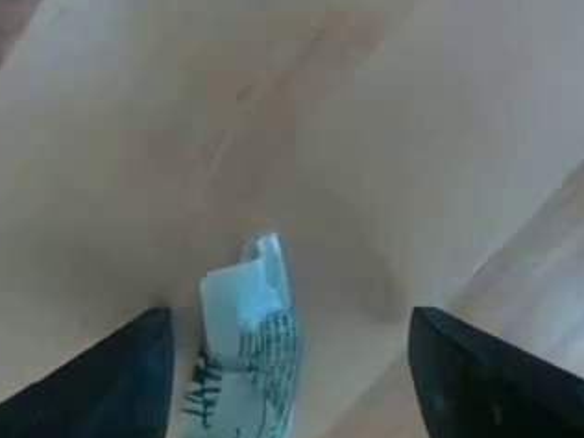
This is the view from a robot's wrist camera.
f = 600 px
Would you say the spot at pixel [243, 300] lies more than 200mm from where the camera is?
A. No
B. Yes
A.
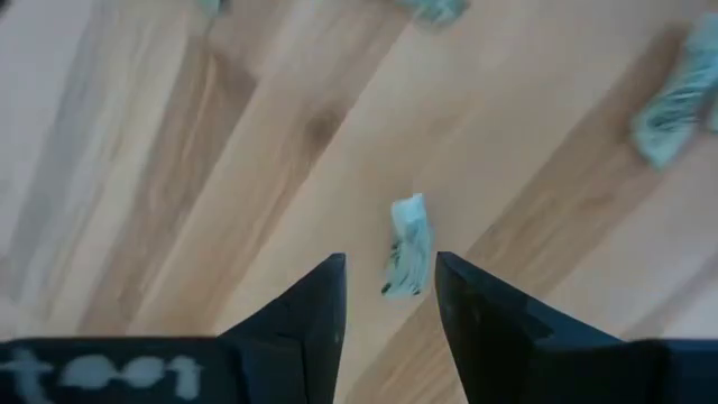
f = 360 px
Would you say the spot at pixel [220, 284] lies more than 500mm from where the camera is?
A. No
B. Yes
A.
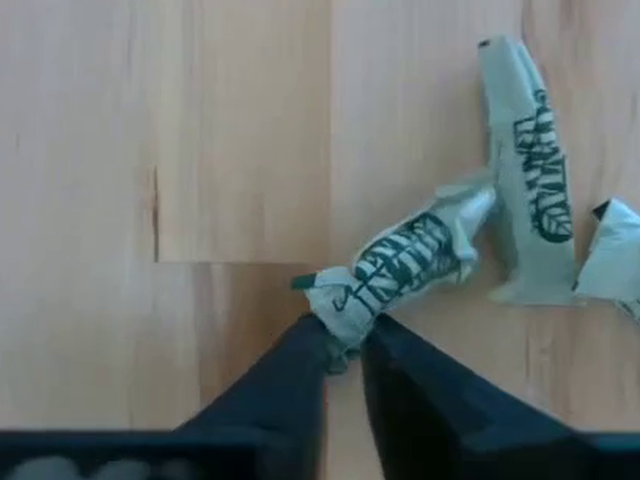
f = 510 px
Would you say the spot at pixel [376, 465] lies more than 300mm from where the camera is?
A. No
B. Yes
A.
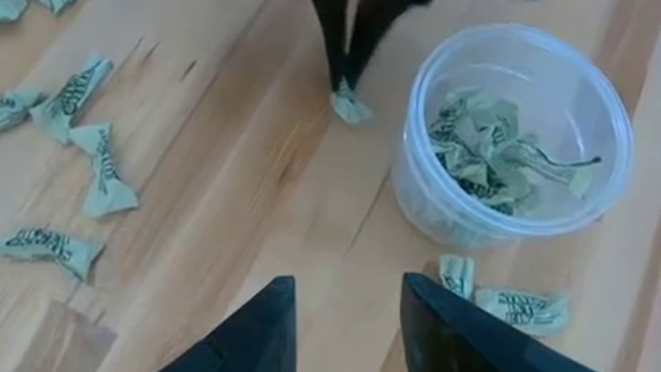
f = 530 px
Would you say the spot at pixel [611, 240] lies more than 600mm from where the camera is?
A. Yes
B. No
B.
